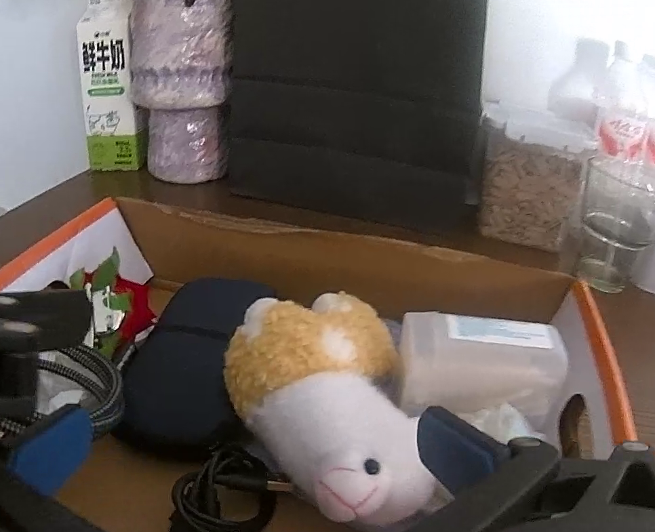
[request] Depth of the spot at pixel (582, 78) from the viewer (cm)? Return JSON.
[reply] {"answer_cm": 48.9}
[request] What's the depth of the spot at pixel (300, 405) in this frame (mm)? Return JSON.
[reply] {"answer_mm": 205}
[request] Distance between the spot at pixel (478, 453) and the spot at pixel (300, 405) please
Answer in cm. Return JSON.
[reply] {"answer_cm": 11.7}
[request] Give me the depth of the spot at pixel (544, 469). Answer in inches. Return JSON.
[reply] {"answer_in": 3.1}
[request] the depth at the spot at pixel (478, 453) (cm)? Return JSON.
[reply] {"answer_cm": 9.8}
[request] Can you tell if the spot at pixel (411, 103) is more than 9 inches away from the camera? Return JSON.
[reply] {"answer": true}
